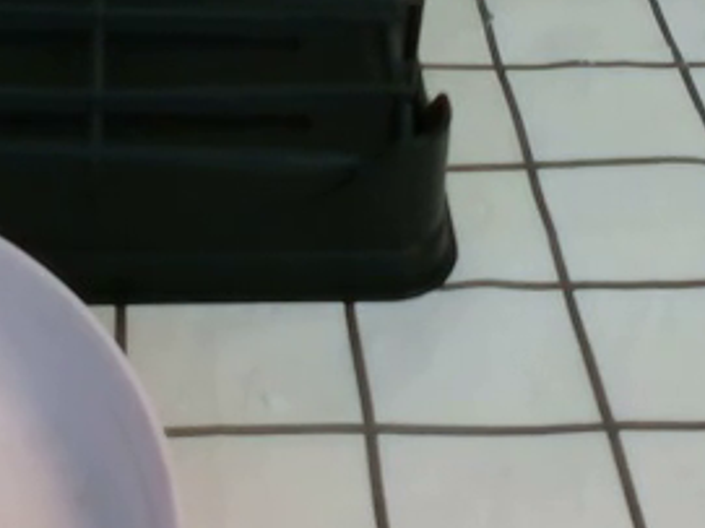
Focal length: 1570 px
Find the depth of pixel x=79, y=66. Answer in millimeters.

371

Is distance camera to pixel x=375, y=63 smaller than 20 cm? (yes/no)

no

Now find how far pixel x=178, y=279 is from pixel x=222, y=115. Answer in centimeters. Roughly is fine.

4

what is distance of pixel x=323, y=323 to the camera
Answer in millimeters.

341

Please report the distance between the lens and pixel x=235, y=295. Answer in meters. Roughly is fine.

0.34

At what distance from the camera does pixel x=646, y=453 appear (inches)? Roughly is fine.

13

